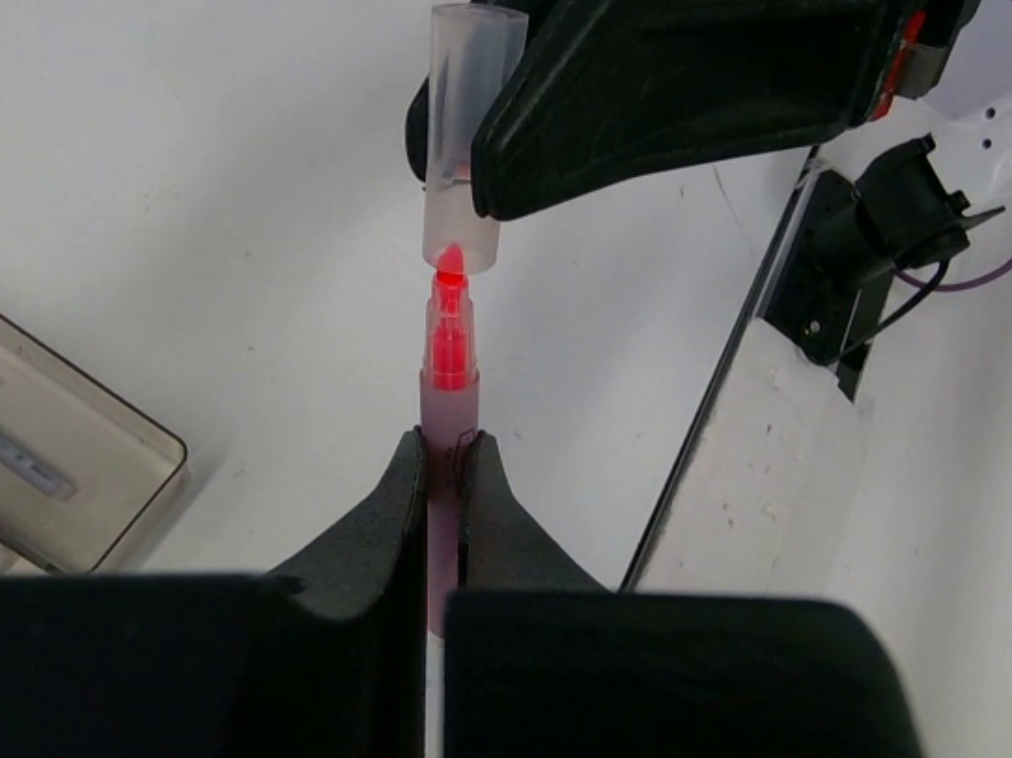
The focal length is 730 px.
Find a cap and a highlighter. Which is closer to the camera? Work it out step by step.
Cap: at (463, 135), depth ≈ 10.9 cm
Highlighter: at (449, 396), depth ≈ 12.9 cm
Depths: 10.9 < 12.9
Closer to the camera: cap
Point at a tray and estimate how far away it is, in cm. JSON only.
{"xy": [66, 458], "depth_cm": 39.0}
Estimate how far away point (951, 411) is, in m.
0.659
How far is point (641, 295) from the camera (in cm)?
56.7
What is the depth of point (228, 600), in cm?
3.5
